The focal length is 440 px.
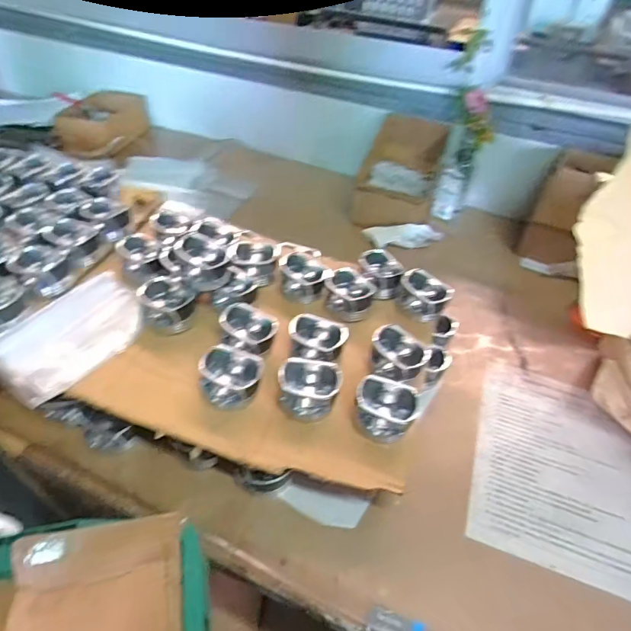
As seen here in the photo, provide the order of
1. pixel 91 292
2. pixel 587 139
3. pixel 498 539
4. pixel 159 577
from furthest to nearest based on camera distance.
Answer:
pixel 587 139 → pixel 91 292 → pixel 498 539 → pixel 159 577

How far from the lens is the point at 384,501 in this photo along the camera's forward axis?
1.793ft

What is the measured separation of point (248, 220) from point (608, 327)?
0.715 metres

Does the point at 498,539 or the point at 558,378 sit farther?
the point at 558,378

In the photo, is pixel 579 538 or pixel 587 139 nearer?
pixel 579 538

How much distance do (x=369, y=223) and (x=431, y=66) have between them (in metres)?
0.305

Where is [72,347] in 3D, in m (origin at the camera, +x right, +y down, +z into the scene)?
(-0.330, 0.043, 0.594)

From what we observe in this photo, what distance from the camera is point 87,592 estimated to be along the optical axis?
0.397m

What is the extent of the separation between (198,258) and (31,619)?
42.2 centimetres

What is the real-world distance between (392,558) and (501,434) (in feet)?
0.779

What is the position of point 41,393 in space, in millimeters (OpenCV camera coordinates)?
(-323, 92, 515)

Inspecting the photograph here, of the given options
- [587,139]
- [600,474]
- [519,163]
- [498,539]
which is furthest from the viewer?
[519,163]

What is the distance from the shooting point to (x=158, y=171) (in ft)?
3.205

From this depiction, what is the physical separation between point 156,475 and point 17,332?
0.881ft

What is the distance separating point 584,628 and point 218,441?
1.426 ft

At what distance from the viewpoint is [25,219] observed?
0.704 meters

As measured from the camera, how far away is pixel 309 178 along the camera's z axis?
92.0 cm

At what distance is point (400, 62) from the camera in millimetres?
866

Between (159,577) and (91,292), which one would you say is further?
(91,292)

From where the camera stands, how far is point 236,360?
1.846 ft

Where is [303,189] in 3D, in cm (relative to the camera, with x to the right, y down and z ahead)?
(-2.5, -26.9, 93.1)

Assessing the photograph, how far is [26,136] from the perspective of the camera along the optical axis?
106.9 cm

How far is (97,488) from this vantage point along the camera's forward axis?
53.7cm
